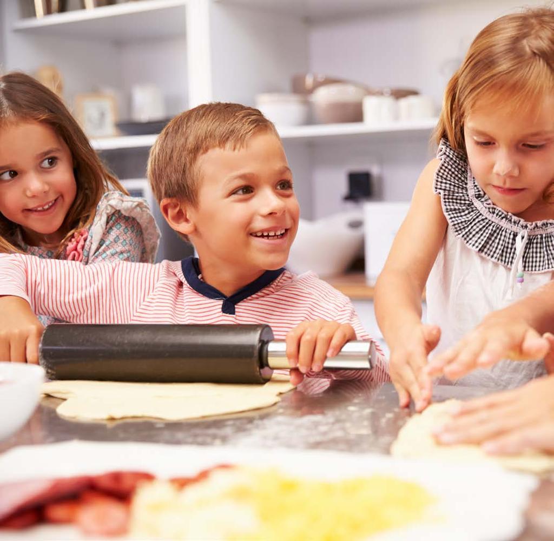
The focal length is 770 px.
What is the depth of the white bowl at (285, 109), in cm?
268.4
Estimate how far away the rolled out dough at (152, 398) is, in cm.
89.8
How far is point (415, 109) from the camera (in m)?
2.523
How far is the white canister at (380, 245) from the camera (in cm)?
254.5
